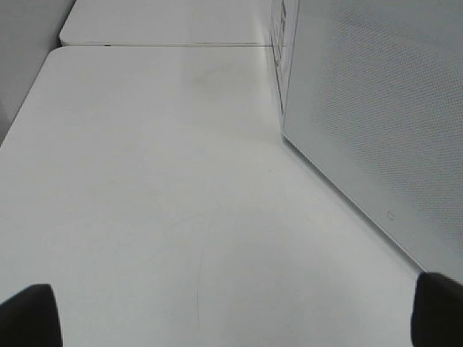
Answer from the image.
Right or left: which way to slide the gripper toward the microwave located at (397, 87)?
=> Right.
To aim straight at the microwave located at (397, 87), how far up or down in the gripper frame should the gripper travel?
=> Up: 2.5 cm.
What's the along-axis gap between the gripper tips and the microwave located at (397, 87)?
=> 25.7 cm.
